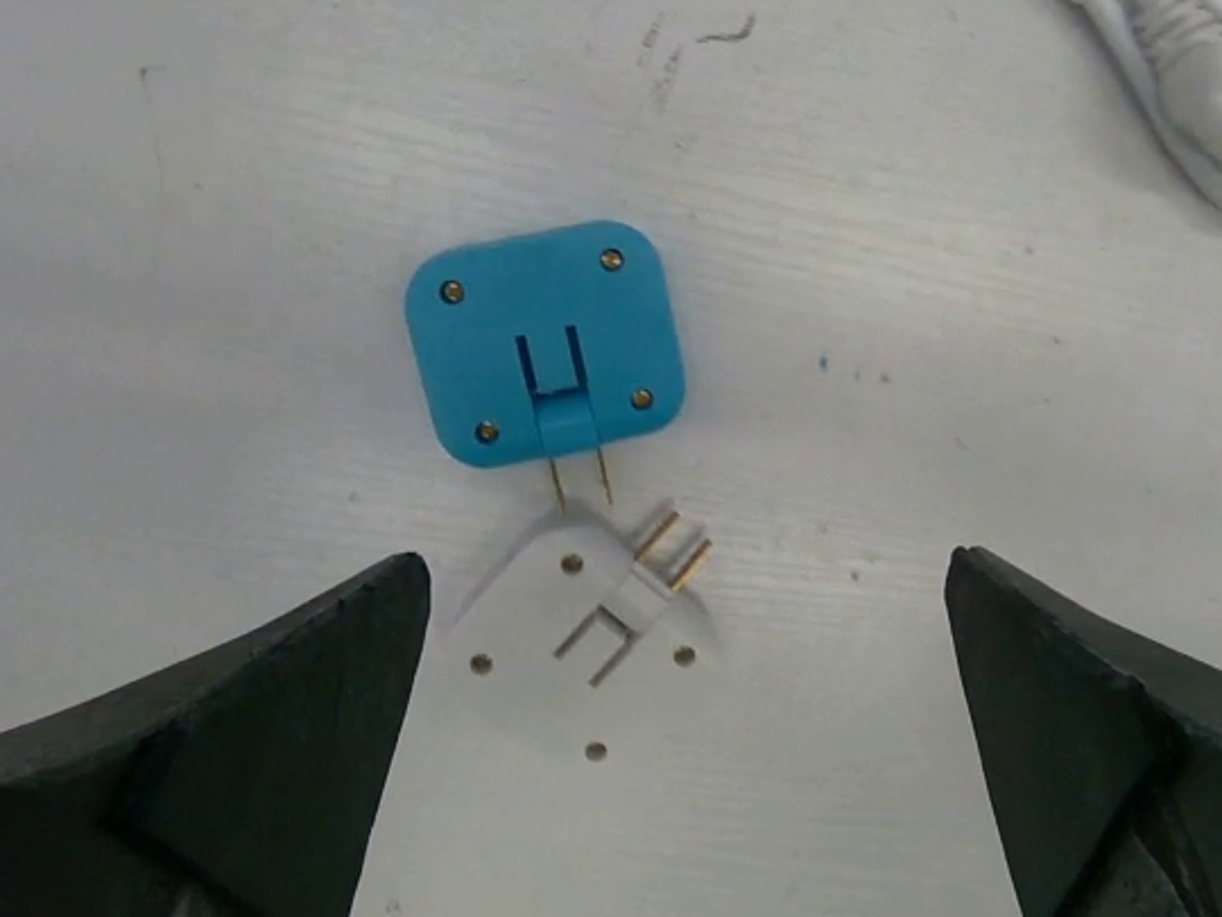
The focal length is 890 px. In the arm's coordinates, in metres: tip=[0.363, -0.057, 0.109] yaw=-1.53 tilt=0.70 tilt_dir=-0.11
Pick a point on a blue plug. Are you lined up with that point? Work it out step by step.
Blue plug: at (546, 340)
Going straight down, the gripper lands at: (659, 451)
Offset right in the picture ≈ -0.029 m
Offset up in the picture ≈ 0.032 m
Picture right, in the arm's axes = (cos(yaw), sin(yaw)) = (cos(-1.53), sin(-1.53)) = (0.041, -0.999)
Picture up, in the arm's axes = (-sin(yaw), cos(yaw)) = (0.999, 0.041)
Move = offset right × picture right + offset up × picture up = -0.029 × (0.041, -0.999) + 0.032 × (0.999, 0.041) = (0.031, 0.030) m
Goal = tip + move = (0.363, -0.057) + (0.031, 0.030) = (0.394, -0.027) m
Distance to move = √(0.031² + 0.030²) = 0.043 m
Lined up (within 0.02 m)? 0.043 ≥ 0.02, so no
